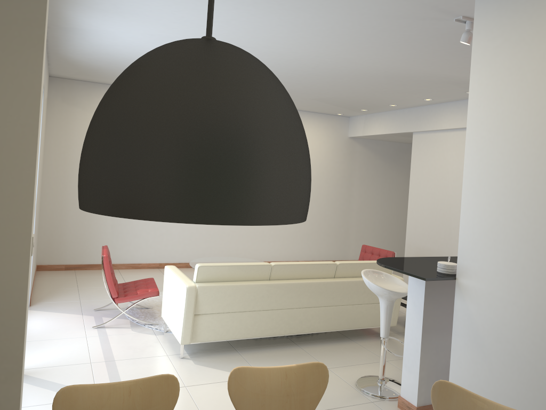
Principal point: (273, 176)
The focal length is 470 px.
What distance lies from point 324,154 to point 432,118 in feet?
8.56

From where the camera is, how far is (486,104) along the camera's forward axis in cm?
307

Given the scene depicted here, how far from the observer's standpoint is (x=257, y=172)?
1.01m

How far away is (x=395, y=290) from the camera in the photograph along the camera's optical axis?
13.5ft

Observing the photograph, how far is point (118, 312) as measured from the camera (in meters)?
5.84

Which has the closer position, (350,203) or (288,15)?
(288,15)

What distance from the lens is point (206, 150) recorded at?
97cm

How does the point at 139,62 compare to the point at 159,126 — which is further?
the point at 139,62

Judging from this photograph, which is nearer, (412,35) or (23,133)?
(23,133)

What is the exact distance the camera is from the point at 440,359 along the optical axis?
12.3ft

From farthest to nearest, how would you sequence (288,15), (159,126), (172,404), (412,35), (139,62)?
1. (412,35)
2. (288,15)
3. (172,404)
4. (139,62)
5. (159,126)

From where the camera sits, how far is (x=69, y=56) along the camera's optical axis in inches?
245

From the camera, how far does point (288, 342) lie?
5.19 meters

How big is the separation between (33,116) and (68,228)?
5.99 meters

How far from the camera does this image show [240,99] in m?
1.02

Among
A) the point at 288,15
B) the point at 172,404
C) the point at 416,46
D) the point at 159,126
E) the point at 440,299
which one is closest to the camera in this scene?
the point at 159,126

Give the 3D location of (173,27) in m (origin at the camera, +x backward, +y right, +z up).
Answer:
(-4.62, -0.98, 1.46)

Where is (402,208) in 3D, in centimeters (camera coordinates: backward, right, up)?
(-1085, 297, -72)

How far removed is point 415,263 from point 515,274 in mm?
930

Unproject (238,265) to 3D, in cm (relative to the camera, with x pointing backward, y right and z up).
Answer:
(-465, -34, -87)

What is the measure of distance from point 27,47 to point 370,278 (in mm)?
3264

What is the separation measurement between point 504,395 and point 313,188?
7135mm

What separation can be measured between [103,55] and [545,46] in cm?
505
